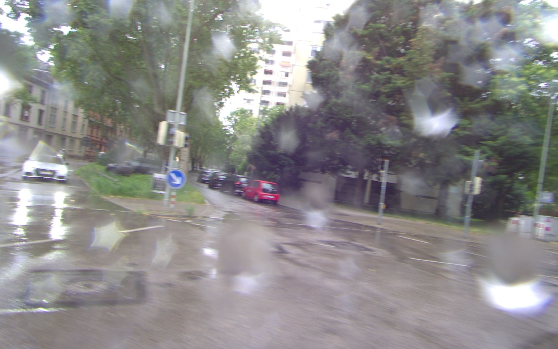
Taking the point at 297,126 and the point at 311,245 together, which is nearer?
the point at 311,245

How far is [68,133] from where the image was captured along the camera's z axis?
6583 centimetres

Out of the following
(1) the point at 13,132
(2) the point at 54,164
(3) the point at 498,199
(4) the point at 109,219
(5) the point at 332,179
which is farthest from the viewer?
(1) the point at 13,132

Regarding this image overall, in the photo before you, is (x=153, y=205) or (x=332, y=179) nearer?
(x=153, y=205)

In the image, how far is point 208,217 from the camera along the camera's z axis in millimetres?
11483

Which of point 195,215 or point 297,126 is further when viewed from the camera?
point 297,126

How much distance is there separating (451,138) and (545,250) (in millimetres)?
8732

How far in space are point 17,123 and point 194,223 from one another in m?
54.3

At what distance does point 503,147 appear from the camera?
20251 mm

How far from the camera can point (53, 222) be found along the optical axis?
305 inches

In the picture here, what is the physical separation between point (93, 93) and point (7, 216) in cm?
3810

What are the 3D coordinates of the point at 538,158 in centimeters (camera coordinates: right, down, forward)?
(1700, -102, 2124)

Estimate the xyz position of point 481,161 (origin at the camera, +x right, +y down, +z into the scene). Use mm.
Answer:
(10291, -623, 16613)

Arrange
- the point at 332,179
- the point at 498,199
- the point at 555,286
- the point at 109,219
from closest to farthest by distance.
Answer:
1. the point at 555,286
2. the point at 109,219
3. the point at 498,199
4. the point at 332,179

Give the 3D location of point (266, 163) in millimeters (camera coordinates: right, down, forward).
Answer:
(-1137, -925, 30388)

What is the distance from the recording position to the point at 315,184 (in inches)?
1468

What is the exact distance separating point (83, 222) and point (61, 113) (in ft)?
216

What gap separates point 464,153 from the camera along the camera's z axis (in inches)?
806

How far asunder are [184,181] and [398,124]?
16453 millimetres

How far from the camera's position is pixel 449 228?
19662 millimetres

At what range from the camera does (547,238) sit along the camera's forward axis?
66.0 feet

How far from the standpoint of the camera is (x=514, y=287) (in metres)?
6.80

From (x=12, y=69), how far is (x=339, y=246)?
145 ft
